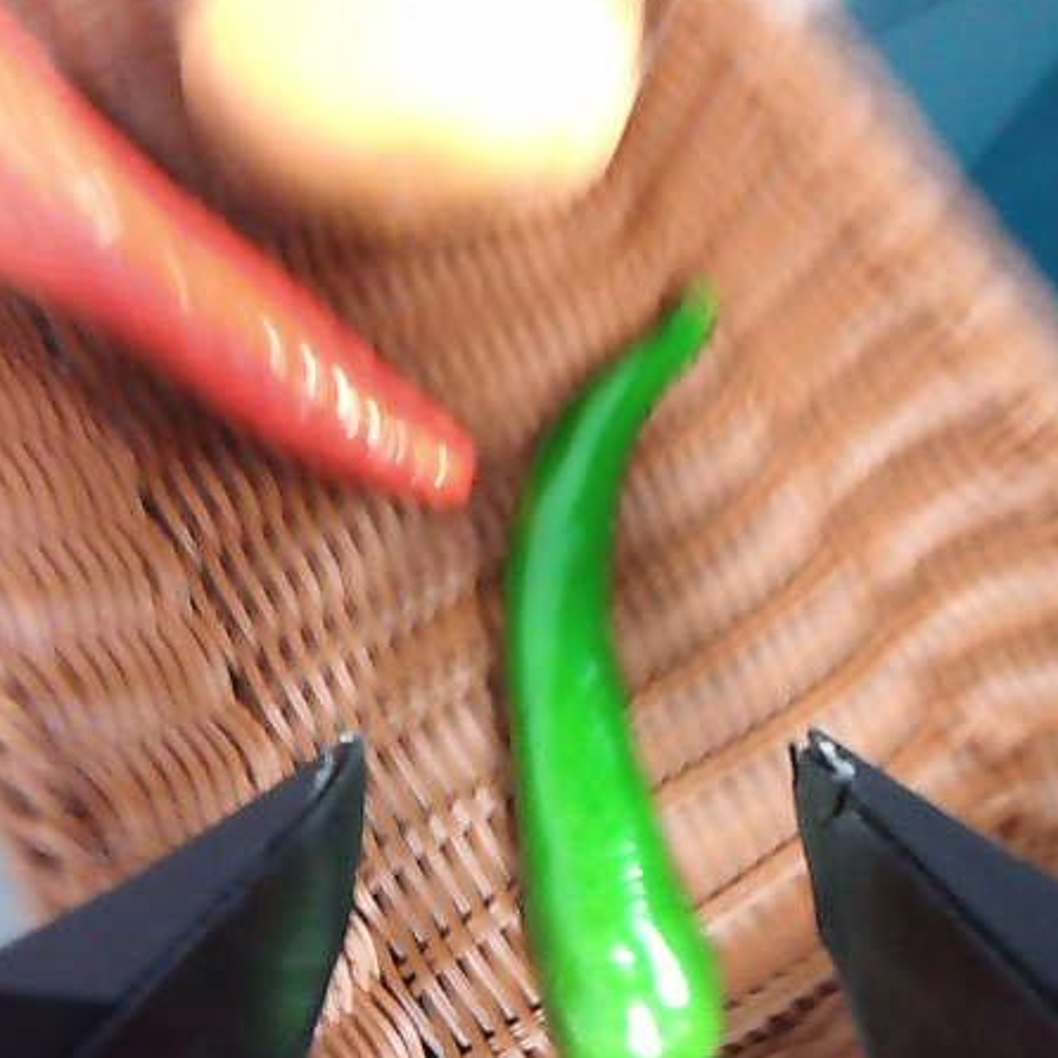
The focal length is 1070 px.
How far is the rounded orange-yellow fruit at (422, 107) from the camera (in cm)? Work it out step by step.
Actual size ≈ 9.0 cm
Endpoints: (190, 107), (632, 107)
Size in pixels = 632 - 190 = 442 px
Depth = focal length × actual size / size in pixels = 1070 × 9.0 / 442 = 21.8 cm
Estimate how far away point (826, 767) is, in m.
0.121
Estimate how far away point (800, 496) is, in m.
0.241
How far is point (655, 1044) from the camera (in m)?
0.186
